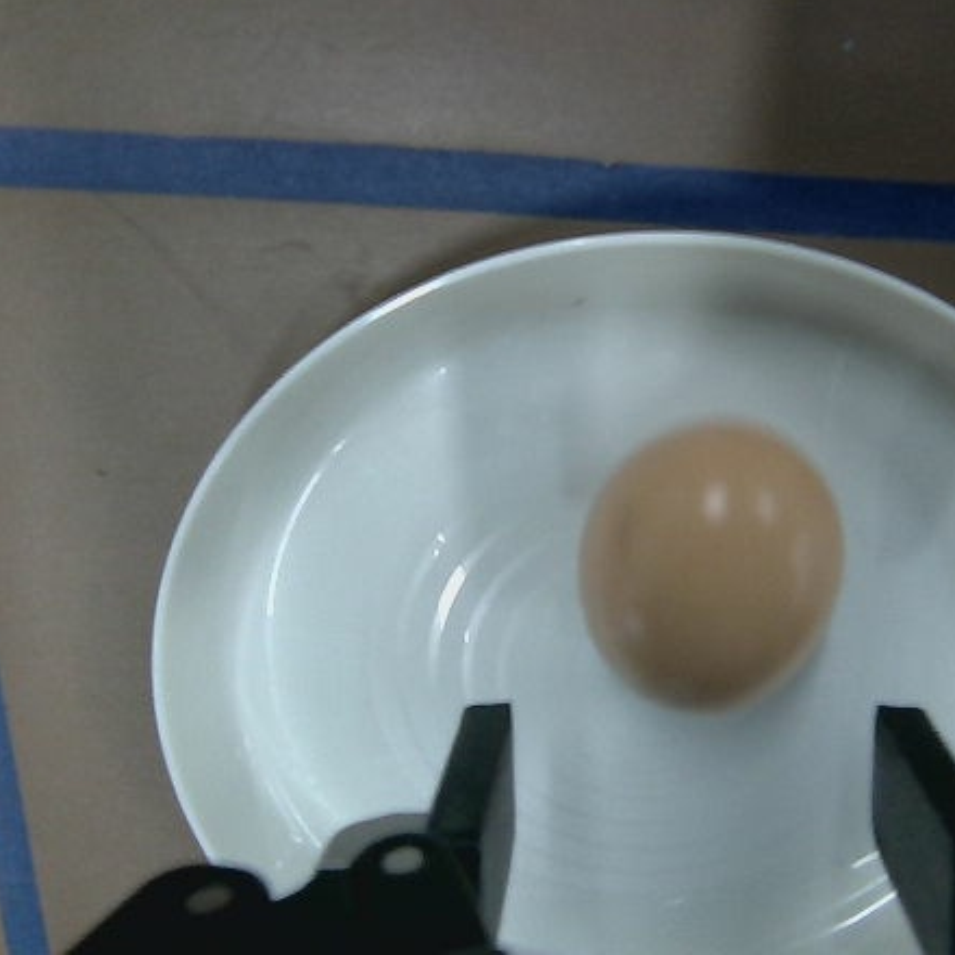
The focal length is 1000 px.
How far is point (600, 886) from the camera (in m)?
0.222
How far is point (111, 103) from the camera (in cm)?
16.7
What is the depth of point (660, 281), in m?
0.168
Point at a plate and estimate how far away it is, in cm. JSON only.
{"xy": [328, 563], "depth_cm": 19.2}
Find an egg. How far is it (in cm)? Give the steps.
Position in the image: (715, 558)
Edge pixels: (580, 566), (843, 566)
Span in the image = 843 − 580 = 263 px
Physical span ≈ 5.0 cm
Depth = focal length × physical span / span in the image = 1000 × 5.0 / 263 = 19.0 cm
